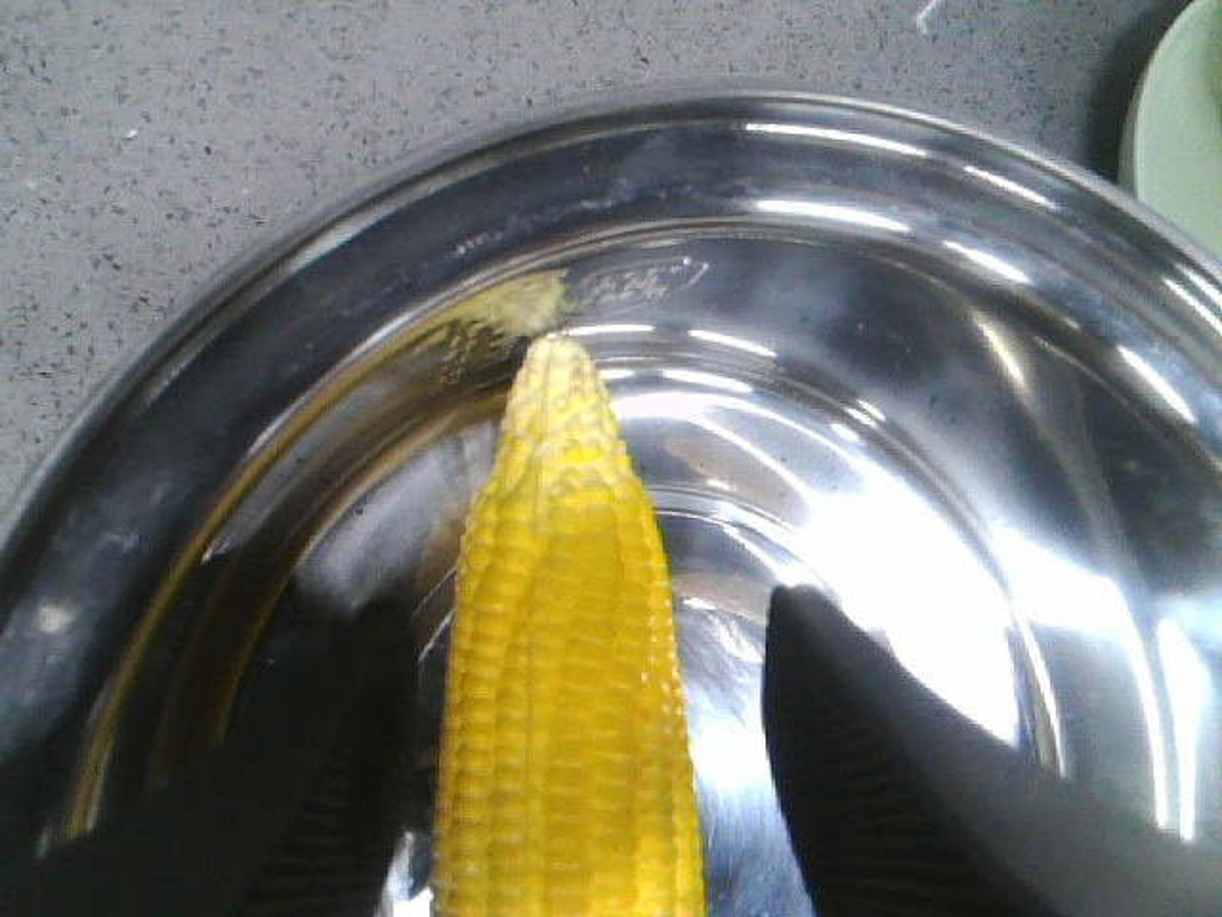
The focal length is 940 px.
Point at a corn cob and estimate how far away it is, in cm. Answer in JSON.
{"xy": [566, 793], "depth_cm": 15.2}
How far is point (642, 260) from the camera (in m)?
0.159
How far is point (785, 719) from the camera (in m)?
0.110
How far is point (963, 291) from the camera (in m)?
0.162
